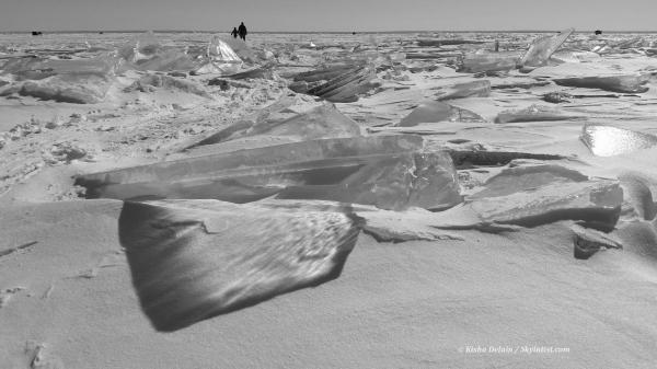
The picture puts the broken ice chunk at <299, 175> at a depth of 2.24 m.
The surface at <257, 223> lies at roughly 1.87 m from the camera.
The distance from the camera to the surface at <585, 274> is 1.73 m.
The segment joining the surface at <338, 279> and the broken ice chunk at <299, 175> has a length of 0.62 m.
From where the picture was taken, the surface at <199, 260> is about 1.74 m away.
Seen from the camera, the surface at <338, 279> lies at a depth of 1.70 m.
